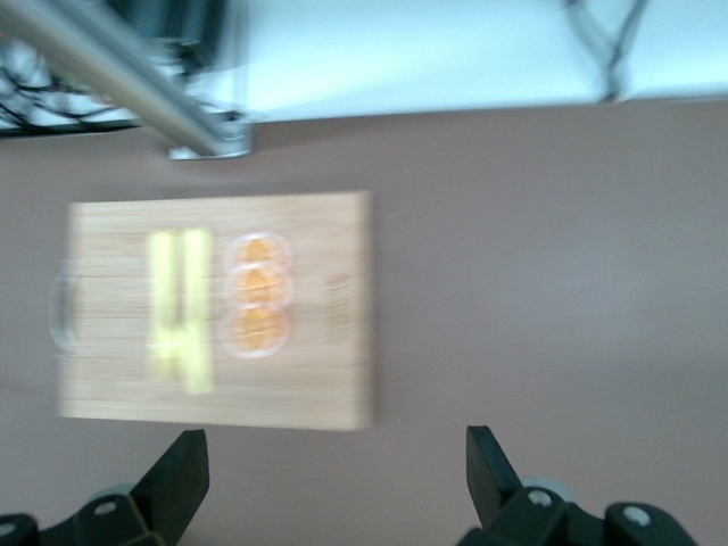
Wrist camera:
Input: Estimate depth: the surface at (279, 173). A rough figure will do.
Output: 48 cm
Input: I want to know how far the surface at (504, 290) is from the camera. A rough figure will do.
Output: 44 cm
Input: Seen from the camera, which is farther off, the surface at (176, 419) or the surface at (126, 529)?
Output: the surface at (176, 419)
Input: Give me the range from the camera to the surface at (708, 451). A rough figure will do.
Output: 41 cm
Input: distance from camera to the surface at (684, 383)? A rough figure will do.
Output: 41 cm
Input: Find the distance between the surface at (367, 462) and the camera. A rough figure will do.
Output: 45 cm
